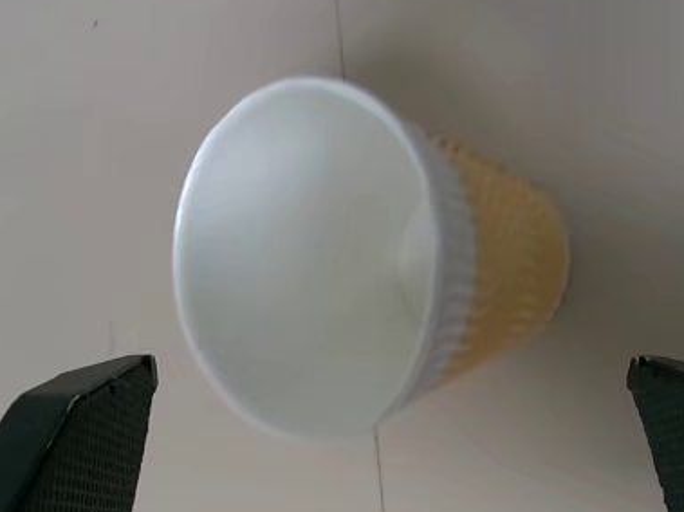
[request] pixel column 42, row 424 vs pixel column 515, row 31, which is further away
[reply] It would be pixel column 515, row 31.
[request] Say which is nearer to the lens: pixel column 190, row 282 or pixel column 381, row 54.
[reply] Should be pixel column 190, row 282.
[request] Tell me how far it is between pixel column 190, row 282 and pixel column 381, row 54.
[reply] It's about 0.119 m.
